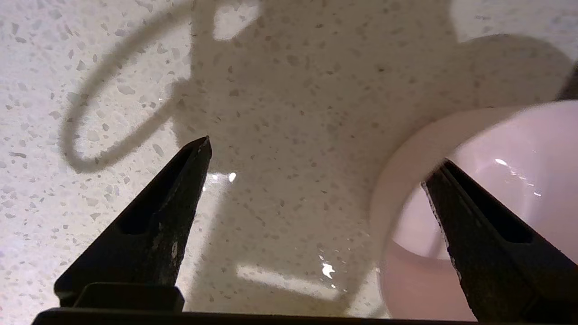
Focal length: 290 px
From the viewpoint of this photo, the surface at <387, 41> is 13.7 centimeters away.
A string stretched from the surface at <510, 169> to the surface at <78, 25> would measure 22.1 centimeters.
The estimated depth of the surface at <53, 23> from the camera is 12.4 centimeters.
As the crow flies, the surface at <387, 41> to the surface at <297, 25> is 4.3 centimeters.
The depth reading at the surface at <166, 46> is 13.1 centimeters.
